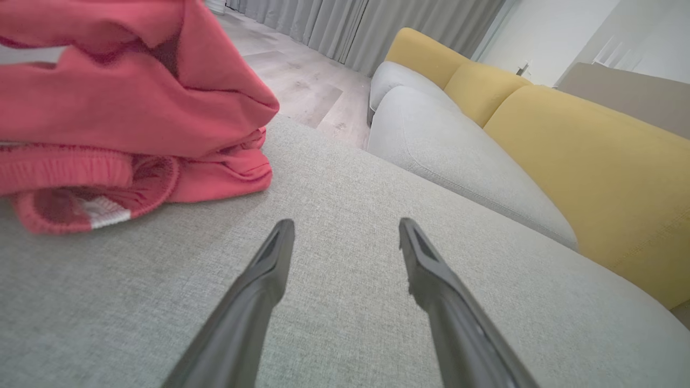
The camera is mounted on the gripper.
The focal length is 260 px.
Report the depth value at point (x=379, y=183). I need it in cm. Around 33.4 cm.
Based on this photo, what's the distance between point (x=77, y=174) and point (x=379, y=183) in cm? Around 27.4 cm.
How far would I have to move to get from point (x=165, y=91) to point (x=572, y=20) in a straight line in cm? Around 243.0 cm.
When you look at this picture and think about how far things are from the camera, which would you say is nearer, point (x=77, y=174) or point (x=584, y=190)? Point (x=77, y=174).
If you stretched a string from point (x=606, y=92) straight to point (x=344, y=240), how long would it be in cm? Around 169.4 cm.
i need the depth for point (x=344, y=240)
I need it in cm. Around 22.4 cm.
